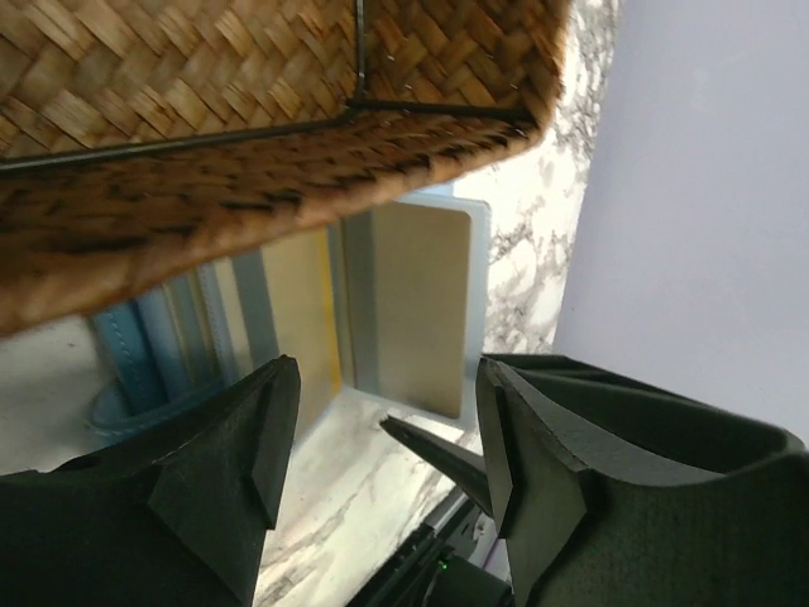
Should the hand be moved left or right to match up with the woven tray @ (448, 87)? Right for the woven tray @ (448, 87).
how far do the fingers have to go forward to get to the woven tray @ (448, 87) Estimated 7.8 cm.
